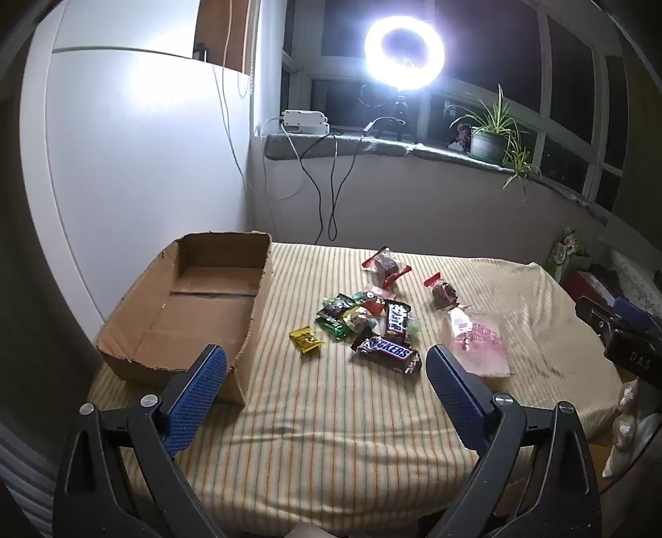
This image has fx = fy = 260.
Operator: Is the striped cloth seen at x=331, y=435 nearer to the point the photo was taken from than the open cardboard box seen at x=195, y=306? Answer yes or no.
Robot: Yes
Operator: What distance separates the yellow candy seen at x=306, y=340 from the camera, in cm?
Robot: The distance between the lens and the yellow candy seen at x=306, y=340 is 28.4 cm.
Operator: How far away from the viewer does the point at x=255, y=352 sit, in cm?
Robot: The distance from the camera to the point at x=255, y=352 is 27.3 cm.
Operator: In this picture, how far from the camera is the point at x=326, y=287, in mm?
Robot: In camera coordinates, the point at x=326, y=287 has a depth of 386 mm.
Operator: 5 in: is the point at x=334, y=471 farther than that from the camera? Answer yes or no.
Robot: Yes
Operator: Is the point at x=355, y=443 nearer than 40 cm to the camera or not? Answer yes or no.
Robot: Yes
